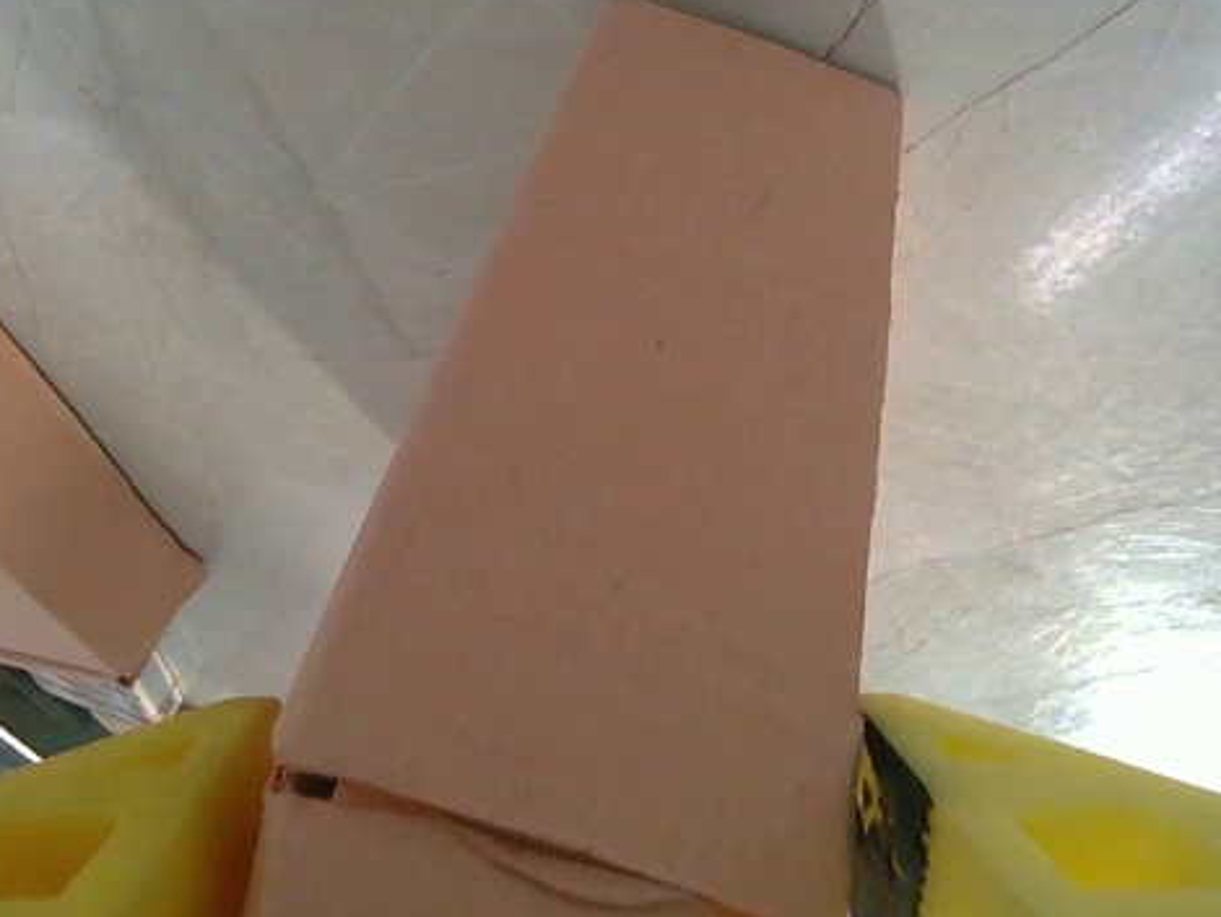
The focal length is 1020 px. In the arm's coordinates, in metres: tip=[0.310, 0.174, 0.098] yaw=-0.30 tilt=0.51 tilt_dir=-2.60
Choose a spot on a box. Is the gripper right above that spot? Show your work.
Box: at (661, 468)
Going straight down, the gripper lands at: (765, 184)
Gap right in the picture ≈ 0.002 m
Gap up in the picture ≈ 0.020 m, ignoring height (the point only appears below the landing spot because of the viewpoint)
Picture right, in the arm's axes = (cos(yaw), sin(yaw)) = (cos(-0.30), sin(-0.30)) = (0.955, -0.296)
Picture up, in the arm's axes = (-sin(yaw), cos(yaw)) = (0.296, 0.955)
Move = gap right * picture right + gap up * picture up = 0.002 * (0.955, -0.296) + 0.020 * (0.296, 0.955) = (0.008, 0.019) m
New position = tip + move = (0.310, 0.174) + (0.008, 0.019) = (0.318, 0.193) m
Length of the move = sqrt(0.008^2 + 0.019^2) = 0.021 m
Lined up (within 0.02 m)? 0.021 >= 0.02, so no
